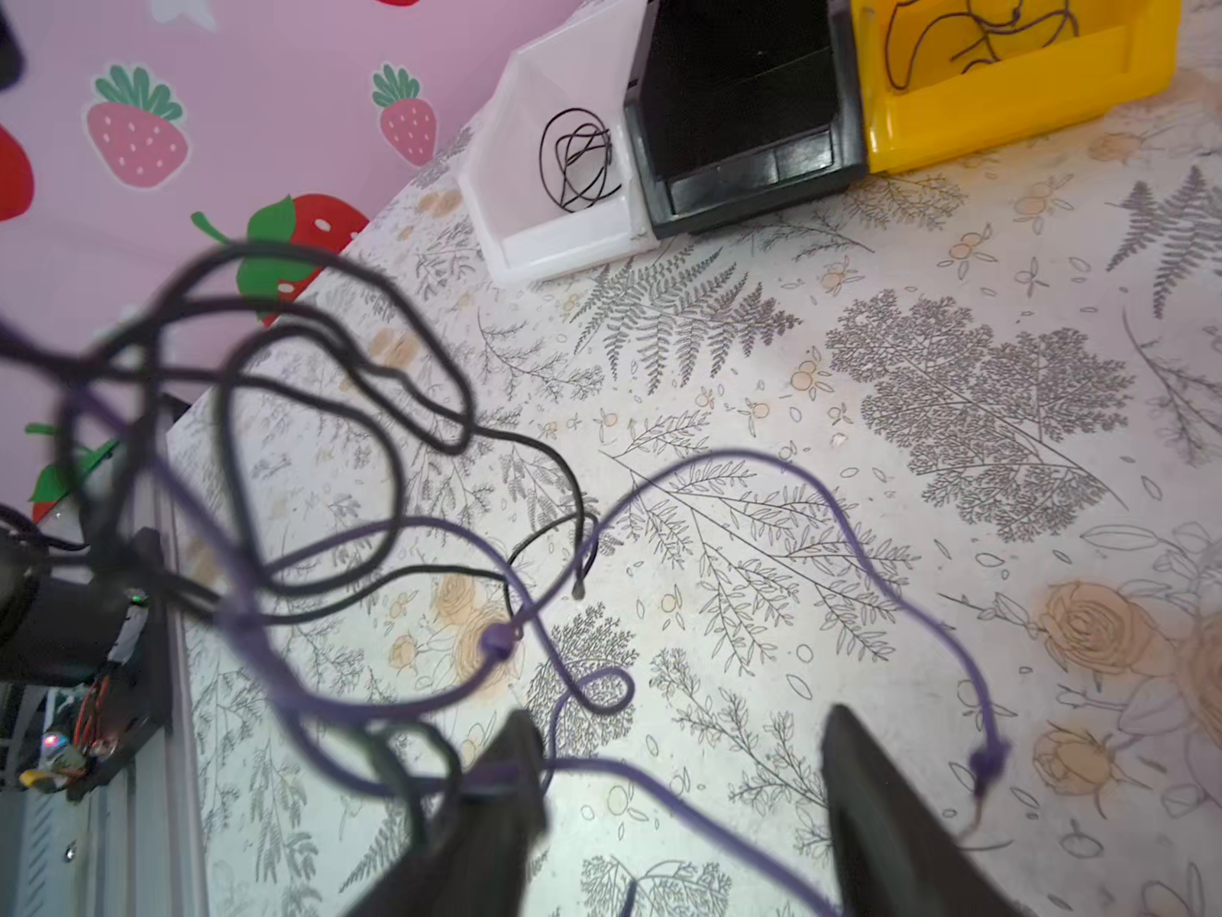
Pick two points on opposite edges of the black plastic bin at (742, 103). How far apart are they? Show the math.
True size ~ 12.2 cm
Edges: (626, 122), (859, 95)
Size in the image = sqrt((859 - 626)**2 + (122 - 95)**2) = 235 px
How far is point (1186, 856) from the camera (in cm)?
13.8
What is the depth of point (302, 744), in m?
0.264
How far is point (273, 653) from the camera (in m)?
0.318
